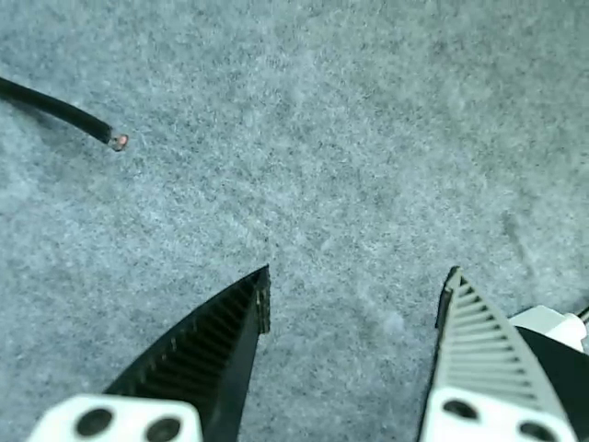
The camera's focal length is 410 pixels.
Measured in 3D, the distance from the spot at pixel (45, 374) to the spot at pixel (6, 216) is 5.7 cm.
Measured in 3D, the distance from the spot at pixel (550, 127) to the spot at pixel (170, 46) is 14.8 cm.
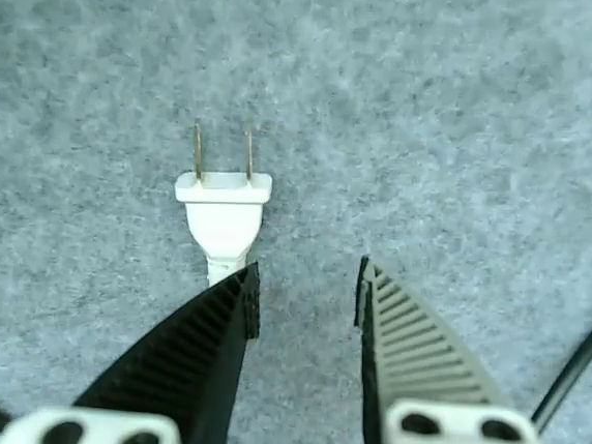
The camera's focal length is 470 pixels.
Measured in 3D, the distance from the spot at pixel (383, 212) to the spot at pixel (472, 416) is 6.6 cm.
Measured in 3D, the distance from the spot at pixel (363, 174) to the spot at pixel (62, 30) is 8.1 cm.
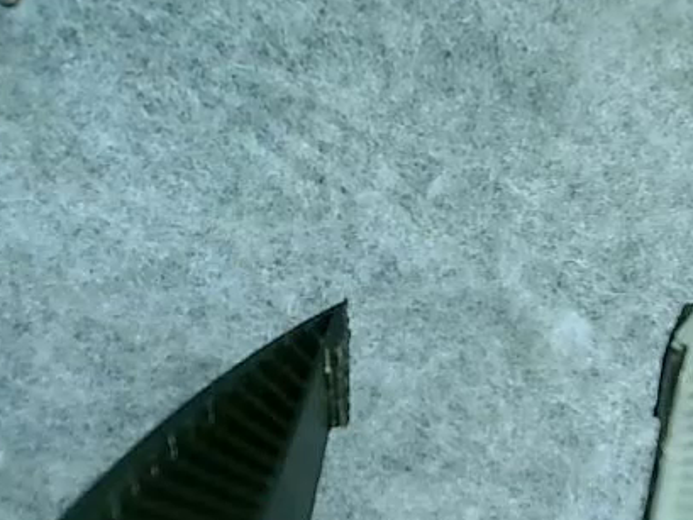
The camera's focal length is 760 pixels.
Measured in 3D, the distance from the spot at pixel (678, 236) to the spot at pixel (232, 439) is 10.6 cm.
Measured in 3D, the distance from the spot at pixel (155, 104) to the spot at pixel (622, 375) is 11.2 cm.
